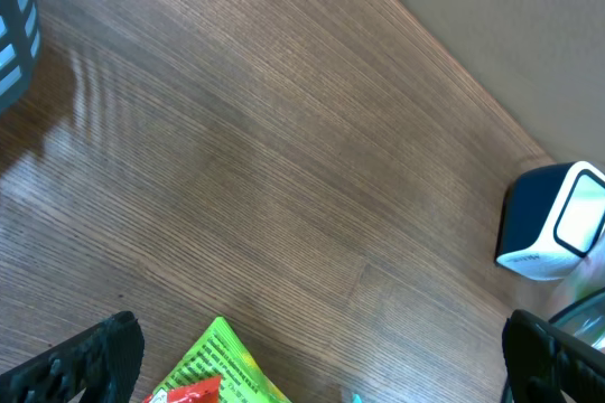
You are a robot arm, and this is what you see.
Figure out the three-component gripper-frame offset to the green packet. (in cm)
Left by 6.8 centimetres; down by 11.9 centimetres; forward by 9.5 centimetres
